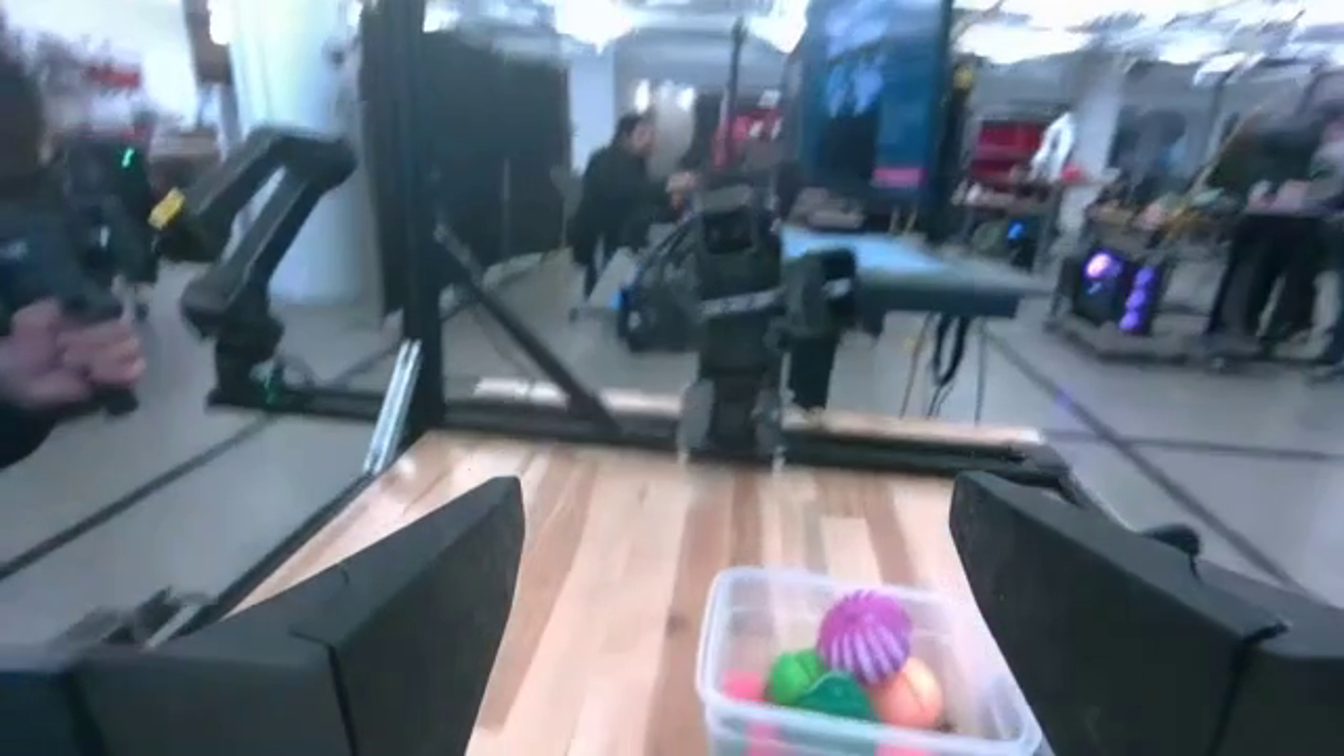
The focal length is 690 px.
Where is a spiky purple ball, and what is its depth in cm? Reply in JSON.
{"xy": [864, 631], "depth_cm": 38.7}
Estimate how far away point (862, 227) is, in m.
1.526
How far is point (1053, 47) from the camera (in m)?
4.153
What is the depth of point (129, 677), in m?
0.040
